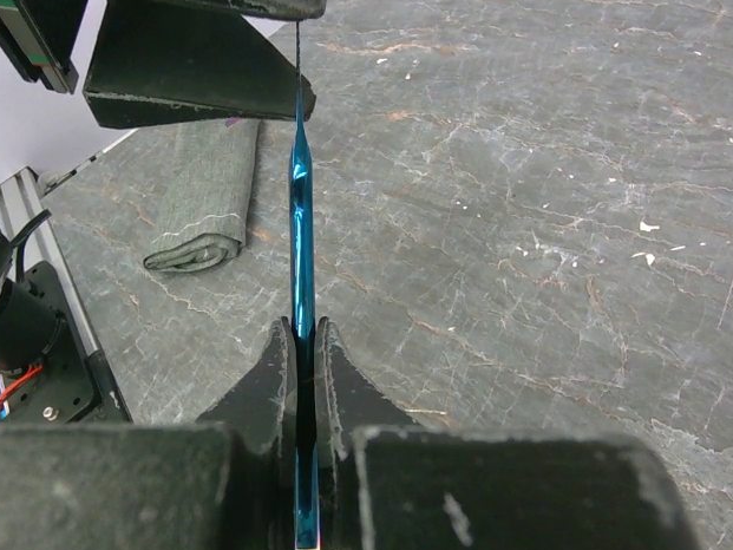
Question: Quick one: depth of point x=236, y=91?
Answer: The camera is 16.6 cm from point x=236, y=91.

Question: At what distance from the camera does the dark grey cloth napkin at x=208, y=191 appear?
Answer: Roughly 44.5 cm from the viewpoint.

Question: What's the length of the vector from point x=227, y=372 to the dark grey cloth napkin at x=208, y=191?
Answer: Straight line: 17.2 cm.

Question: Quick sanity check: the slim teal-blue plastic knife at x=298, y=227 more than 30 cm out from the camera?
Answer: No

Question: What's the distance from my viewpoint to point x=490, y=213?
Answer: 38.4 cm or so.

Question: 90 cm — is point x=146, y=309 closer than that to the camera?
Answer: Yes

